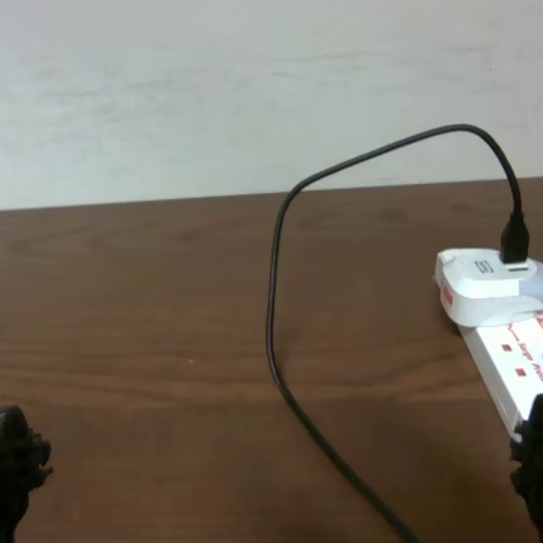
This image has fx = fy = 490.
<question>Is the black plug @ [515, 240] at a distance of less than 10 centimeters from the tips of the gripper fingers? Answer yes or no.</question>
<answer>No.</answer>
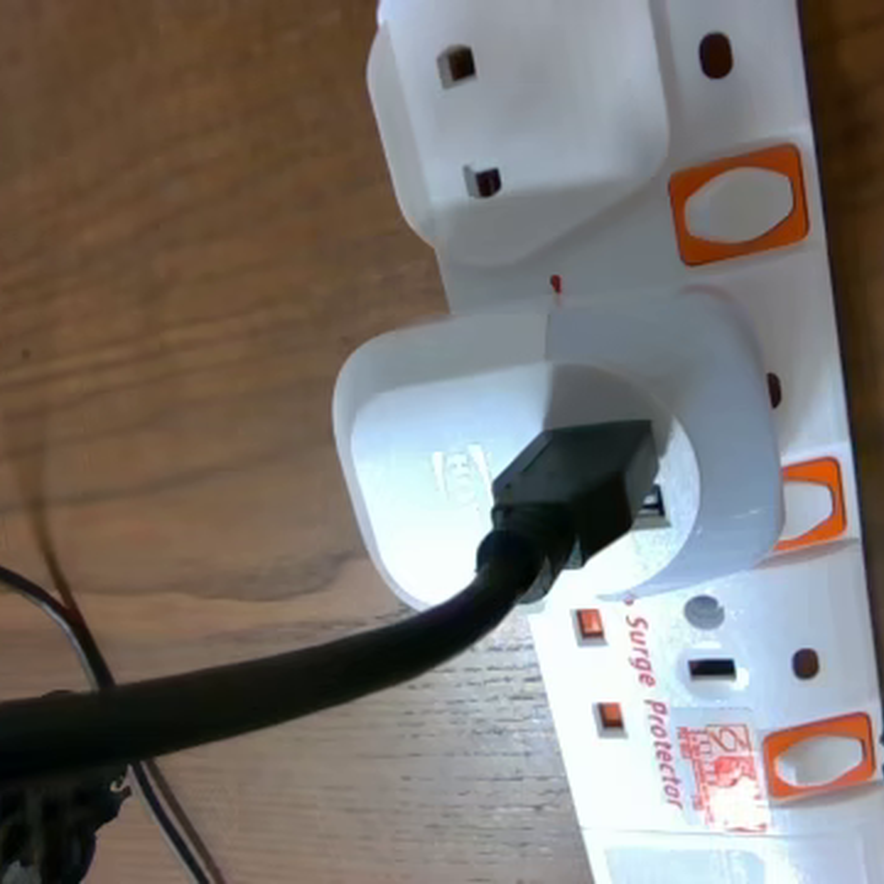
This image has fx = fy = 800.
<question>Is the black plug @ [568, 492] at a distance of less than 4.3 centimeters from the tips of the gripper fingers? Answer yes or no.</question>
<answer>Yes.</answer>
